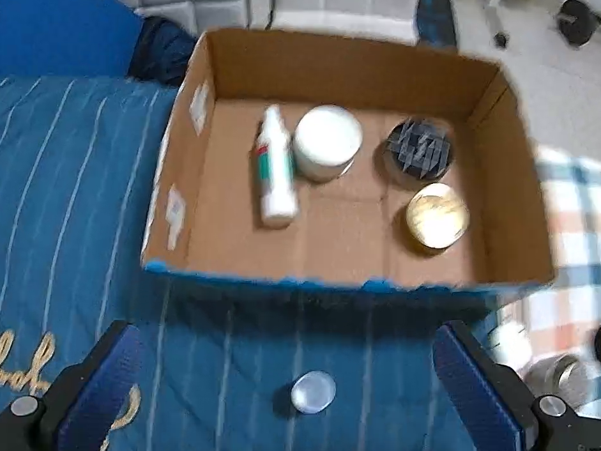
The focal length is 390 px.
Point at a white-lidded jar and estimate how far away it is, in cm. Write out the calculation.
Location: (327, 135)
Edge pixels: (307, 177), (343, 108)
Size in the image = √((343 - 307)² + (177 - 108)²) = 78 px
Real size ≈ 8.7 cm
Distance from the camera = focal length × real size / size in the image = 390 × 8.7 / 78 = 43.5 cm
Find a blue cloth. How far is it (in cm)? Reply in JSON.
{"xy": [18, 201], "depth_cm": 40.3}
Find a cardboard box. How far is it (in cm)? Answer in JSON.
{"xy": [348, 241], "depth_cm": 42.4}
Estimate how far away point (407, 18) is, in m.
0.98
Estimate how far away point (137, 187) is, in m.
0.43
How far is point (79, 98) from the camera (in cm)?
46.3
